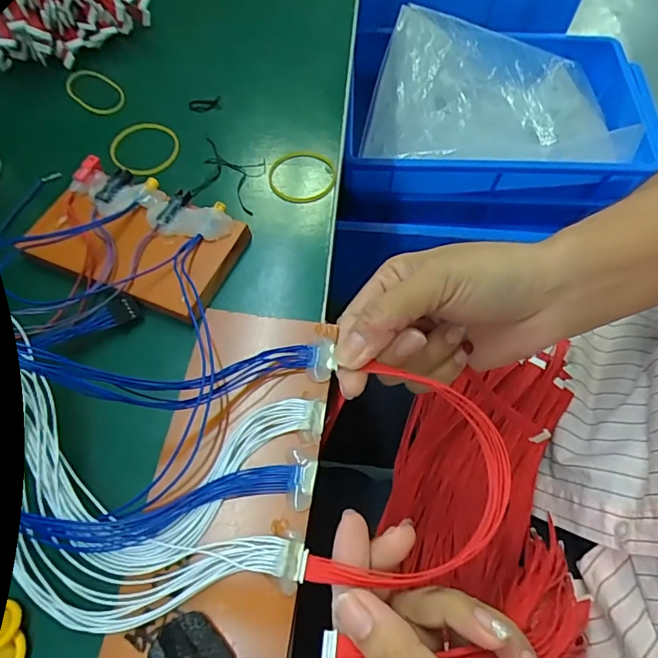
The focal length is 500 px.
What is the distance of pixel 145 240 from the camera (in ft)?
0.98

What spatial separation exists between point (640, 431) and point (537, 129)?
0.58 m

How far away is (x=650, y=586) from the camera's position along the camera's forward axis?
28.3 centimetres

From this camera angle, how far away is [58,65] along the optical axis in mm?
398

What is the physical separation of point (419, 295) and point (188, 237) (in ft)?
0.48

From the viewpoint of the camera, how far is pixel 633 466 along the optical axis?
31.2cm

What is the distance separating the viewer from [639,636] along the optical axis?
0.28 meters

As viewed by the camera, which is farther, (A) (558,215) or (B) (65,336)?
(A) (558,215)

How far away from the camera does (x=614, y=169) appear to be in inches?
26.11

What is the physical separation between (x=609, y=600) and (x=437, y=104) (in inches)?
25.76

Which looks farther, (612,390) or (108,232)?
(612,390)

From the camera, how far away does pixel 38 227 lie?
30.4cm

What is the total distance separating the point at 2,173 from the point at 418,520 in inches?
15.03

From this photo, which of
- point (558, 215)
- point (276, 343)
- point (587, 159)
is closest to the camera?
point (276, 343)

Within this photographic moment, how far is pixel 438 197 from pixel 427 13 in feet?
0.93

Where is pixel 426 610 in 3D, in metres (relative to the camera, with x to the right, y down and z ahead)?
(0.042, 0.122, 0.217)

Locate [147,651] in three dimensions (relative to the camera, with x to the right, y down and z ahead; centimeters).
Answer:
(-7.3, 12.9, 19.9)

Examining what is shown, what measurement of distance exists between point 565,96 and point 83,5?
69.6cm

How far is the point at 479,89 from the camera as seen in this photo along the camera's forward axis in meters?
0.75

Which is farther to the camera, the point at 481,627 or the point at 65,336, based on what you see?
the point at 65,336

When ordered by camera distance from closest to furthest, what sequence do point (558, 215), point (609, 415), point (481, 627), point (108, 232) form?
point (481, 627), point (108, 232), point (609, 415), point (558, 215)

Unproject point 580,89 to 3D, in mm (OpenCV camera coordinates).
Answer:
(396, -376, 786)

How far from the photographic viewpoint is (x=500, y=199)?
0.72 metres
